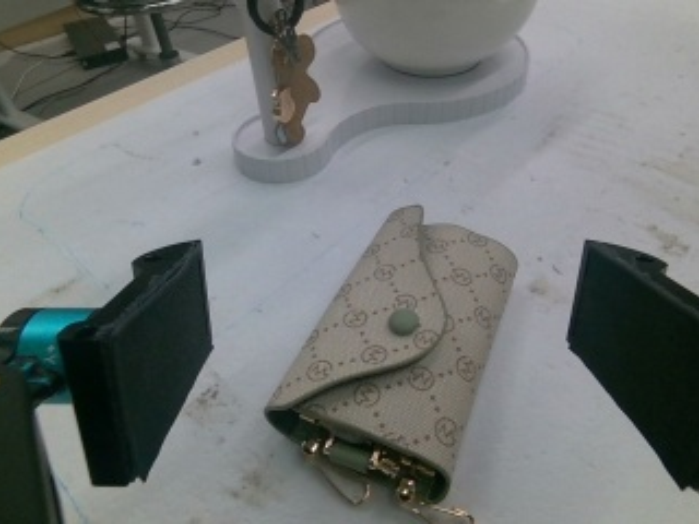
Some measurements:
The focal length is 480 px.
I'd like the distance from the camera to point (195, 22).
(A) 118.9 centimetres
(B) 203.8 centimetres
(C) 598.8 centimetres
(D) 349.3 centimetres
B
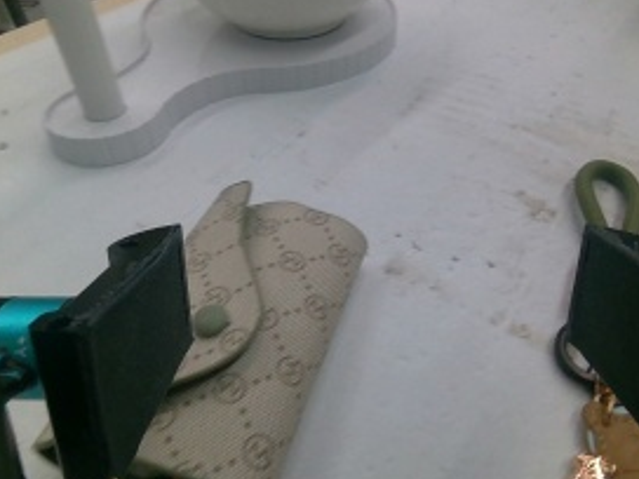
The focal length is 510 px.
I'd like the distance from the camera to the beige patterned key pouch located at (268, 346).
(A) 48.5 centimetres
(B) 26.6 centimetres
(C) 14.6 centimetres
C
